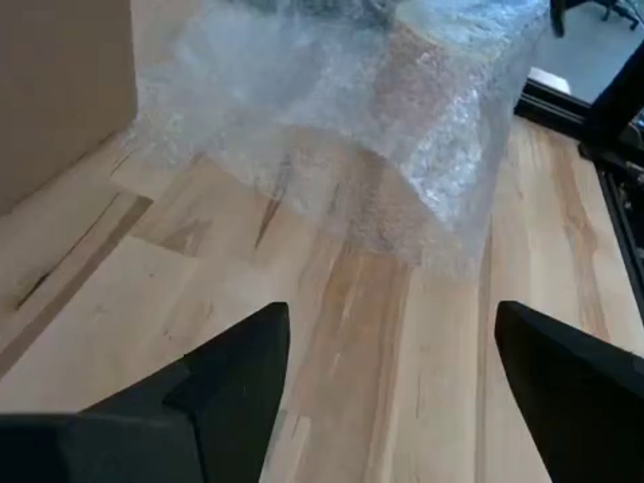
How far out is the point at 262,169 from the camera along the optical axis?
1.073ft

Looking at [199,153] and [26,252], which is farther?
[199,153]

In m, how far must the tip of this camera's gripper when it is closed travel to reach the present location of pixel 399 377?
0.148

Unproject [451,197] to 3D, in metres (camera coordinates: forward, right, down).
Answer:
(0.362, 0.110, -0.037)

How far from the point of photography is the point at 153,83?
363 millimetres

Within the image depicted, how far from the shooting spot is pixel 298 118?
382 millimetres

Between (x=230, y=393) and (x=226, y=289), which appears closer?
(x=230, y=393)

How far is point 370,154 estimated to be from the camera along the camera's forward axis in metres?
0.375

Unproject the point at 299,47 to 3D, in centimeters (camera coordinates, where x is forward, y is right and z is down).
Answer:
(46.8, -2.3, -20.7)

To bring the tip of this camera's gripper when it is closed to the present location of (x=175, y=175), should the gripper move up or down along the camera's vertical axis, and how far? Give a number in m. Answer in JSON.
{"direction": "up", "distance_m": 0.065}

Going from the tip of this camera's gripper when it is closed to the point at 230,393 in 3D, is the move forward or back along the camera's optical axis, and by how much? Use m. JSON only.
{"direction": "back", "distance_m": 0.039}

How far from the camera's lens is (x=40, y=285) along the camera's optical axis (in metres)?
0.230

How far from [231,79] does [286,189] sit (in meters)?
0.141

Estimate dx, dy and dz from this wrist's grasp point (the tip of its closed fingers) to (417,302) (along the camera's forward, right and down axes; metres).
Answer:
(0.172, 0.044, 0.020)

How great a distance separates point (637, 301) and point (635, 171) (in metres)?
0.204

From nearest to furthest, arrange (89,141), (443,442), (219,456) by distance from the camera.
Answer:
(219,456)
(443,442)
(89,141)

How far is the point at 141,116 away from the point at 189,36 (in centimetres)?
13.7

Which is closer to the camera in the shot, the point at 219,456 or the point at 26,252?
the point at 219,456

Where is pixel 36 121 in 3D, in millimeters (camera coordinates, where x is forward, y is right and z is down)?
(242, -150, -63)

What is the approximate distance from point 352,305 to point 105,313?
0.134 meters

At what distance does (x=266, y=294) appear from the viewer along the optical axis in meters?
0.258

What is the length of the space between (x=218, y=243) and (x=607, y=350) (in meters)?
0.232

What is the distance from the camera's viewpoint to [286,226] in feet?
0.973

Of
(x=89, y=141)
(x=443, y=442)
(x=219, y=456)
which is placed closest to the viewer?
(x=219, y=456)

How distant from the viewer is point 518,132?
0.475 m

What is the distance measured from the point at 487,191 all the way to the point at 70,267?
32.1cm

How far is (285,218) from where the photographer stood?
30.1 centimetres
